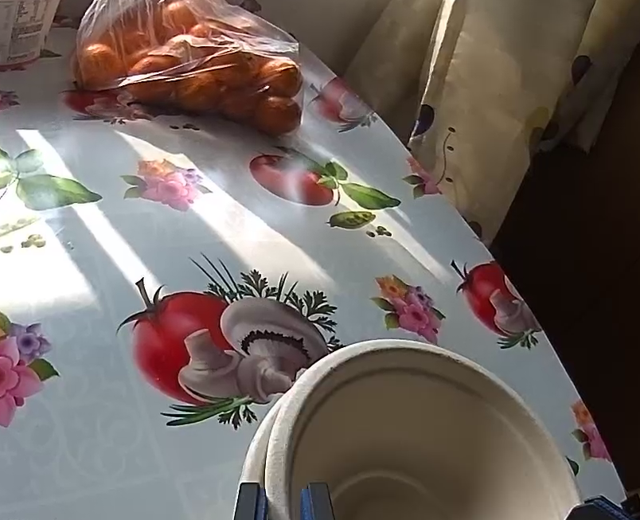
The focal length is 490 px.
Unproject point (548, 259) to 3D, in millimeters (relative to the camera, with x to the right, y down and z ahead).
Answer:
(488, -23, 975)

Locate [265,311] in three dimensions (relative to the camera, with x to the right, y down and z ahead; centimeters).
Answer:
(-2.9, 2.8, 26.0)

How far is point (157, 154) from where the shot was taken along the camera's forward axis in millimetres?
329

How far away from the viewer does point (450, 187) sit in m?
0.588

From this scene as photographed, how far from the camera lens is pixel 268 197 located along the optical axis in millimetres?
346

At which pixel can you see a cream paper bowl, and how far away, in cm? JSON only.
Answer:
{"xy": [433, 477], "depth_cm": 18.3}

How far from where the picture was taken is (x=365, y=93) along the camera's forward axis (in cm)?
74.5

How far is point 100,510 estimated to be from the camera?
147 millimetres

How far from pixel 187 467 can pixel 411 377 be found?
96 millimetres

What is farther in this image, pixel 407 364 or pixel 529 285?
pixel 529 285

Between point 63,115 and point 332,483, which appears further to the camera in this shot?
point 63,115

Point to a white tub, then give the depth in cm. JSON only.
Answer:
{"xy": [9, 15], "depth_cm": 32.3}

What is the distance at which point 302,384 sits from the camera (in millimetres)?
147

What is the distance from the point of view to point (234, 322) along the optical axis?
0.244 meters

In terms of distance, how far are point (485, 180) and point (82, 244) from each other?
0.478 m

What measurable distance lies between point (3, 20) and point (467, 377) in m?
0.440

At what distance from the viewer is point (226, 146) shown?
37.9 cm

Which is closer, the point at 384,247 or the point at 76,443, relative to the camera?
the point at 76,443

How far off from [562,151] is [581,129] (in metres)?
0.069
